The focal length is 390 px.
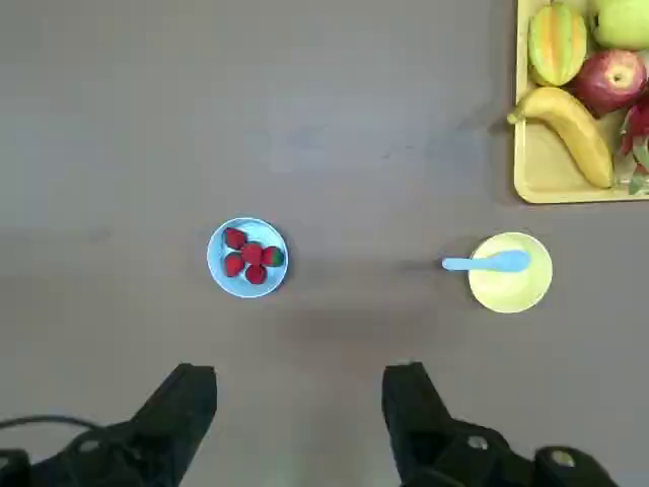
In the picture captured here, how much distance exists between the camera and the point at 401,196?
23.47 inches

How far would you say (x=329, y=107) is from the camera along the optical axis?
581mm

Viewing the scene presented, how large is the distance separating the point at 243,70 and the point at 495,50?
0.366 meters

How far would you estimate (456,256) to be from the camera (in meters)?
0.607

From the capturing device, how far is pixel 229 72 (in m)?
0.579

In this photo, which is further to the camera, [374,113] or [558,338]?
[558,338]

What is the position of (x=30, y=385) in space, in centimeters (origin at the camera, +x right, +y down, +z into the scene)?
(-51.4, 23.8, 67.4)

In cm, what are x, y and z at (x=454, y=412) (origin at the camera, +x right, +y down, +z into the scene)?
(21.1, 27.4, 64.9)

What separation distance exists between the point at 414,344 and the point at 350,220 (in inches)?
8.86

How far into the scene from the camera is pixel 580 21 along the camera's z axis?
0.497 m

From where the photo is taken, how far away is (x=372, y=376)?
2.108ft

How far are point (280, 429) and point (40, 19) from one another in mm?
740

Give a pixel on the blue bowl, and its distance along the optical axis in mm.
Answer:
[248,257], 579 mm

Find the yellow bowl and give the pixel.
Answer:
[511,275]

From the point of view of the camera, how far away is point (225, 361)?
2.133ft

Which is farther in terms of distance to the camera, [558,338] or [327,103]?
[558,338]

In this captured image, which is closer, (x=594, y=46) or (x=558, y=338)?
(x=594, y=46)

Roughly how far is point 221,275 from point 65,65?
39.5 centimetres

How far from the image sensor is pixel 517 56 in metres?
0.534

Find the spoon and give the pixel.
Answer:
(489, 264)
